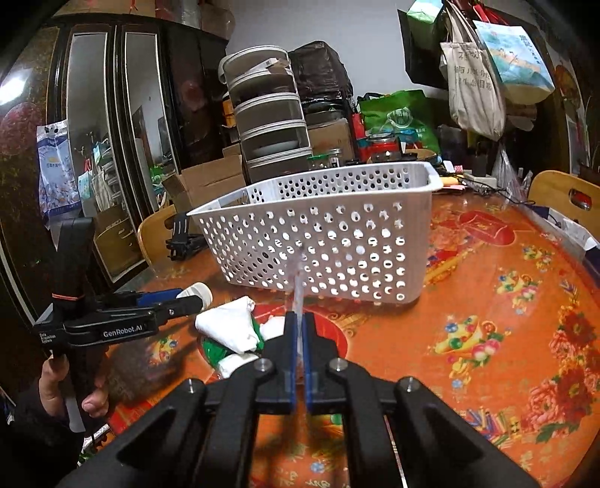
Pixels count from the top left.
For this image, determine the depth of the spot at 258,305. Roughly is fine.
Somewhere near 0.29 meters.
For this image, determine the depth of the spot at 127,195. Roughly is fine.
Somewhere near 0.75 meters.
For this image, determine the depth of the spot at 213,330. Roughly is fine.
Somewhere near 0.19 meters.
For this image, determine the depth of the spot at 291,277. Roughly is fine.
Somewhere near 0.26 meters.
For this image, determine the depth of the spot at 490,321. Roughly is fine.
Somewhere near 0.16 meters.
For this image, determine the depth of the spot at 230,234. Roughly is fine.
Somewhere near 0.26 meters.
